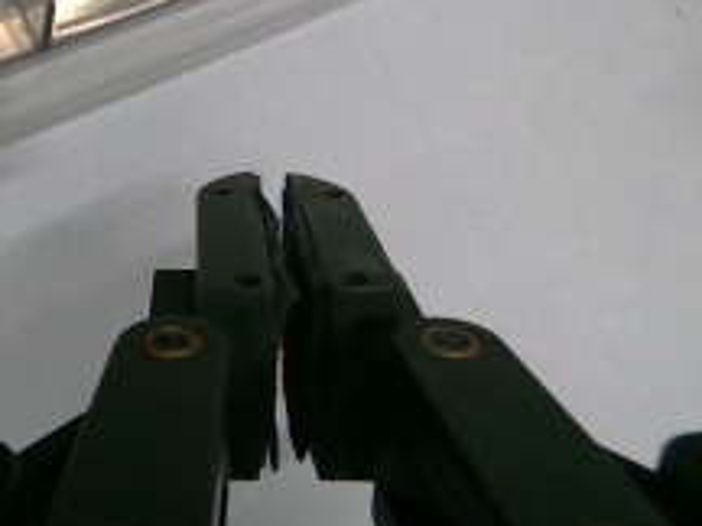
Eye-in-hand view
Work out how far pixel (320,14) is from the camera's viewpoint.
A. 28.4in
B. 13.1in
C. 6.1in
C
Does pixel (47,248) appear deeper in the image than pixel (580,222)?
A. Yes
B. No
B
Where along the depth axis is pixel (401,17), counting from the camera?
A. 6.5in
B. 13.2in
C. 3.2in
A
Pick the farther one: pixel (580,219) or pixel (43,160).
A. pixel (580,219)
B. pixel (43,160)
A
